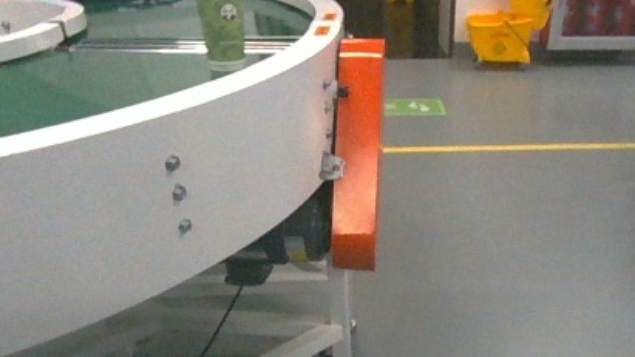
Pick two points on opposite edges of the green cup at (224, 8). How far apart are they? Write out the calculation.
Real span ≈ 6.8 cm
Edge pixels: (198, 8), (241, 8)
Span in the image = 241 − 198 = 43 px
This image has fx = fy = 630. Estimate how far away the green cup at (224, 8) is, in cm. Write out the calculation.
Distance from the camera = focal length × real span / span in the image = 630 × 6.8 / 43 = 99.6 cm
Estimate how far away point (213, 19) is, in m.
1.01
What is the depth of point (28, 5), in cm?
141.2
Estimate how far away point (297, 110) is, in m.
0.99
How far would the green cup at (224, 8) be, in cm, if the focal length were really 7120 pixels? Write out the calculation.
Distance from the camera = focal length × real span / span in the image = 7120 × 6.8 / 43 = 1126.0 cm
